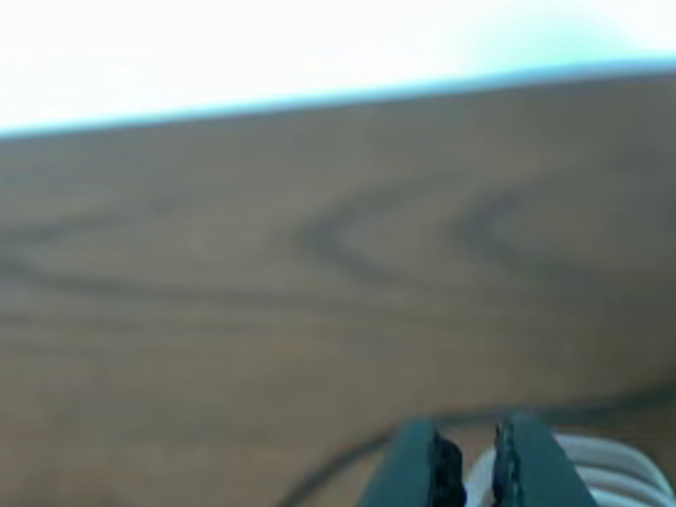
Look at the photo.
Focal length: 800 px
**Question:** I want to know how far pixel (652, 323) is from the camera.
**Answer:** 13.7 inches.

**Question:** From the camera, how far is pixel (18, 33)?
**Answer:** 19.1 inches.

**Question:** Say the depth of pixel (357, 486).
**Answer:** 14.0 inches.

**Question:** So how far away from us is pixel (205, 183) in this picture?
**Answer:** 18.8 inches.

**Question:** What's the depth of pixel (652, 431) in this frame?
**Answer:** 12.8 inches.

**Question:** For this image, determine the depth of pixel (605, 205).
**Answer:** 15.3 inches.

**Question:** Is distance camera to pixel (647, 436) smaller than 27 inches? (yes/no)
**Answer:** Yes.

